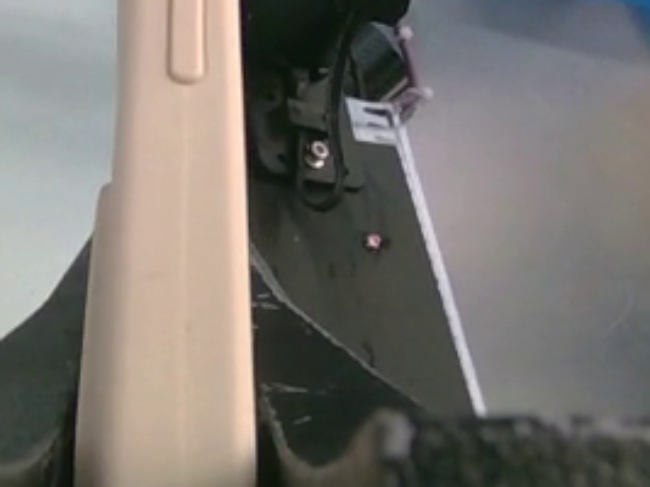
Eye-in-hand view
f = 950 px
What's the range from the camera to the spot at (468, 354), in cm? 51.8
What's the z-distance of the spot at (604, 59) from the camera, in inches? 30.8
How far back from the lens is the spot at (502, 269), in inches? 22.6
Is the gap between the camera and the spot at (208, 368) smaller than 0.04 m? Nope
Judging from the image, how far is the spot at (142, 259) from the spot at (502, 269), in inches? 20.4
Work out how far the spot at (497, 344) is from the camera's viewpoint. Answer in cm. 53.8
